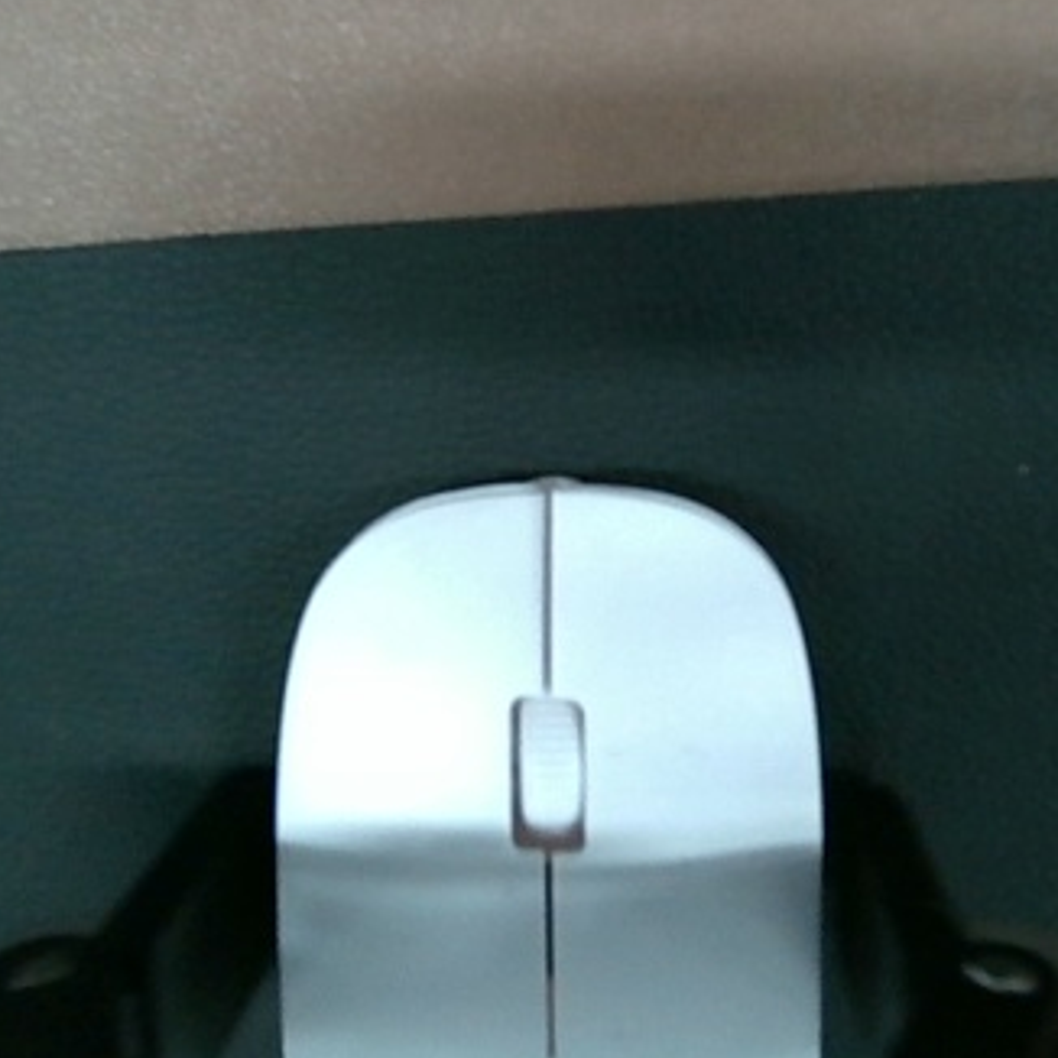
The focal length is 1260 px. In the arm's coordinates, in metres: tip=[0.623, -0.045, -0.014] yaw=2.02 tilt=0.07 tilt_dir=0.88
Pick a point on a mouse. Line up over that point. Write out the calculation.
Mouse: pixel (550, 715)
Going straight down, the gripper lands at: (554, 879)
Offset right in the picture ≈ 0.002 m
Offset up in the picture ≈ 0.034 m
Picture right, in the arm's axes = (cos(yaw), sin(yaw)) = (cos(2.02), sin(2.02)) = (-0.434, 0.901)
Picture up, in the arm's axes = (-sin(yaw), cos(yaw)) = (-0.901, -0.434)
Move = offset right × picture right + offset up × picture up = 0.002 × (-0.434, 0.901) + 0.034 × (-0.901, -0.434) = (-0.032, -0.013) m
New position = tip + move = (0.623, -0.045) + (-0.032, -0.013) = (0.591, -0.058) m
Length of the move = √((-0.032)² + (-0.013)²) = 0.035 m
Lined up before the move (within 0.02 m)? 0.035 ≥ 0.02, so no
